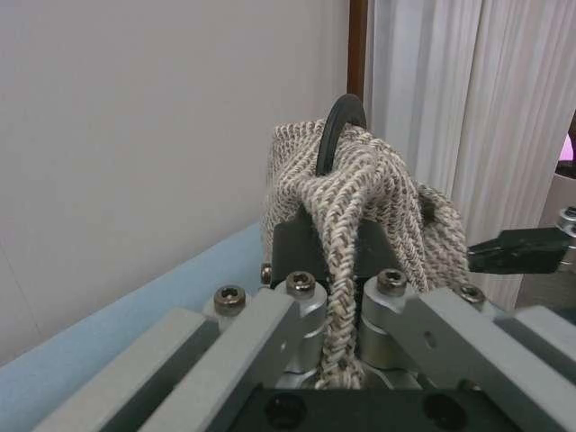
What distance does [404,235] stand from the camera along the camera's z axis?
0.639 ft

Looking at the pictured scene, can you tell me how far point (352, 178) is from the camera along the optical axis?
17.3cm

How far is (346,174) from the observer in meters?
0.177

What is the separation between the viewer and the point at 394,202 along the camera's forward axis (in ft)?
0.625

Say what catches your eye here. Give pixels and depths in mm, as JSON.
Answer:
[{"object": "hook", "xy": [337, 130], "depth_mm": 201}]

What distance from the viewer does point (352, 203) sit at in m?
0.161

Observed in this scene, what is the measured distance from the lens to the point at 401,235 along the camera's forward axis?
19.4 centimetres

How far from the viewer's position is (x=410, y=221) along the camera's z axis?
0.639 feet
